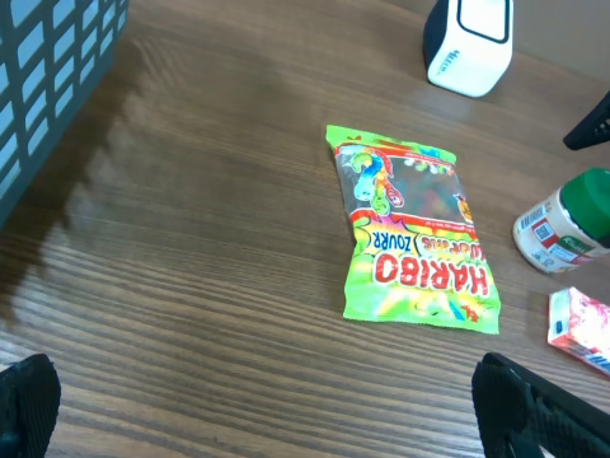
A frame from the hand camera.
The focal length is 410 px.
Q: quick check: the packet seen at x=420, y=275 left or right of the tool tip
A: Right
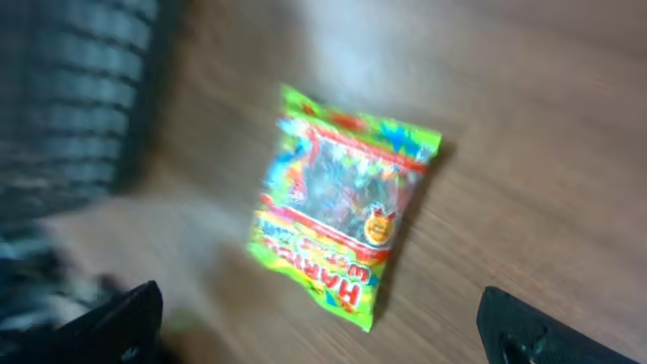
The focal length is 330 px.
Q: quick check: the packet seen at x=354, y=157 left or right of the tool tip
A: Right
